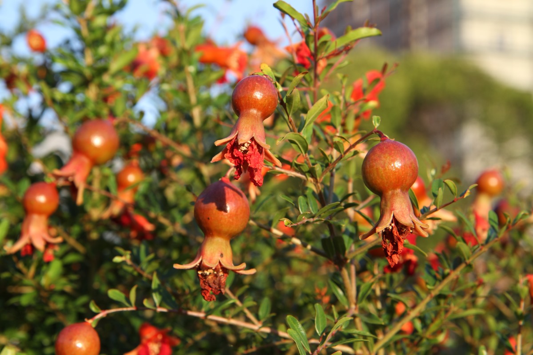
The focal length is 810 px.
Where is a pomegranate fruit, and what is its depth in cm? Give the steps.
Location: (392, 194)
Edge pixels: (386, 137), (397, 262)
Span in the image = sqrt((397 - 386)^2 + (262 - 137)^2) = 125 px
Physical span: about 5.4 cm
Depth = focal length * physical span / span in the image = 810 * 5.4 / 125 = 35.0 cm
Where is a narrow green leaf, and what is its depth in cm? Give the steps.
Location: (352, 37)
Edge pixels: (326, 49), (376, 29)
Span in the image = sqrt((376 - 326)^2 + (49 - 29)^2) = 54 px
Physical span: about 2.8 cm
Depth = focal length * physical span / span in the image = 810 * 2.8 / 54 = 42.0 cm
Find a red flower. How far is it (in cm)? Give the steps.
Location: (250, 128)
Edge pixels: (237, 178), (256, 75)
Span in the image = sqrt((256 - 237)^2 + (178 - 75)^2) = 105 px
Physical span: about 4.5 cm
Depth = focal length * physical span / span in the image = 810 * 4.5 / 105 = 34.7 cm
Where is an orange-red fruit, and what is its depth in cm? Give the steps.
Location: (221, 210)
Edge pixels: (222, 178), (222, 237)
Span in the image = 237 - 178 = 59 px
Physical span: about 2.8 cm
Depth = focal length * physical span / span in the image = 810 * 2.8 / 59 = 38.4 cm
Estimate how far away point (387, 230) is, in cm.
35.6
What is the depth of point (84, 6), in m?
0.605
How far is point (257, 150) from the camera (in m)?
0.351
